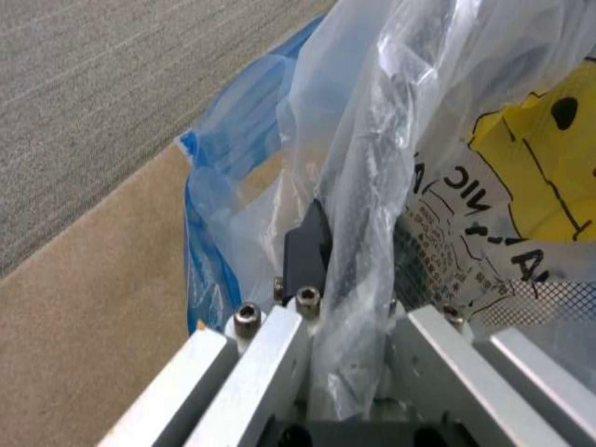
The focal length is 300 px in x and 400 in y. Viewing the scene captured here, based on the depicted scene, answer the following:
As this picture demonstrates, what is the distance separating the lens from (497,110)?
0.170 meters

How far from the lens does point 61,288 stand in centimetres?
46.3

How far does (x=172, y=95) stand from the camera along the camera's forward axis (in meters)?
0.672

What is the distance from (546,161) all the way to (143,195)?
1.876 ft

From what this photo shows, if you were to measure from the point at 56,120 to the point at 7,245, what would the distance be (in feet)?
0.687

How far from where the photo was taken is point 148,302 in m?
0.482

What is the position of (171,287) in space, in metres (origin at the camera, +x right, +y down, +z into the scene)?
(-0.211, 0.074, 0.499)

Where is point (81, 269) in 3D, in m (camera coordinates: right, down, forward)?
(-0.349, 0.050, 0.480)

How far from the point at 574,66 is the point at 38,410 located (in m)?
0.593

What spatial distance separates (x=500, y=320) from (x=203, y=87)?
673 millimetres

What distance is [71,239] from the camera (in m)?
0.495

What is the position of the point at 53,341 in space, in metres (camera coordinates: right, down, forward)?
(-0.355, 0.123, 0.434)

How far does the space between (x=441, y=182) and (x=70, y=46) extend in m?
0.809

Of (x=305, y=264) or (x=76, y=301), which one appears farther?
(x=76, y=301)

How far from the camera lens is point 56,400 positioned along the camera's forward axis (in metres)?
0.407

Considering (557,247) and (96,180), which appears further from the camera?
(96,180)

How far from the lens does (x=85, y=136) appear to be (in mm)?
585

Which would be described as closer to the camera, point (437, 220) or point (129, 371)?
point (437, 220)

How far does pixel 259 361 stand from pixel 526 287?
214 millimetres

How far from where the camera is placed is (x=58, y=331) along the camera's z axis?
1.440 feet

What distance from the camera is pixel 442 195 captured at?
0.219 m

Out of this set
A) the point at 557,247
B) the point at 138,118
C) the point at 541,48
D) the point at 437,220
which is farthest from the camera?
the point at 138,118

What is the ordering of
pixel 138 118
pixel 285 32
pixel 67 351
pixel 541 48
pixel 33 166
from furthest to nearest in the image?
1. pixel 285 32
2. pixel 138 118
3. pixel 33 166
4. pixel 67 351
5. pixel 541 48
